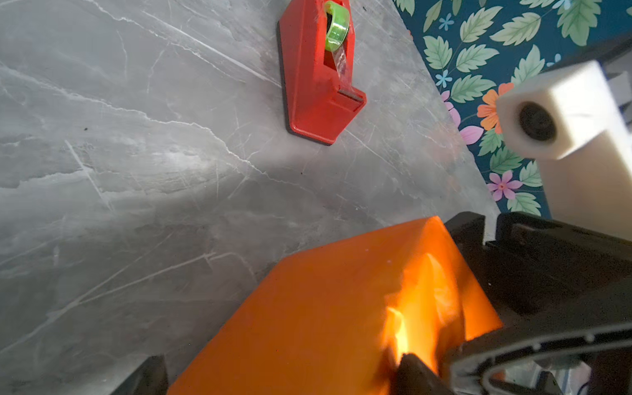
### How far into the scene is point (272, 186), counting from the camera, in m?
around 0.262 metres

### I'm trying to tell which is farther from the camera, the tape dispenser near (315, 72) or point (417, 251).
the tape dispenser near (315, 72)

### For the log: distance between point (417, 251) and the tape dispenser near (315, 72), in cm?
around 20.7 centimetres

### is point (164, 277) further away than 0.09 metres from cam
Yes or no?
yes

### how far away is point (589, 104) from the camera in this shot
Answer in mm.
around 127 millimetres

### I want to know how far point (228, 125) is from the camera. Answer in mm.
around 254 millimetres

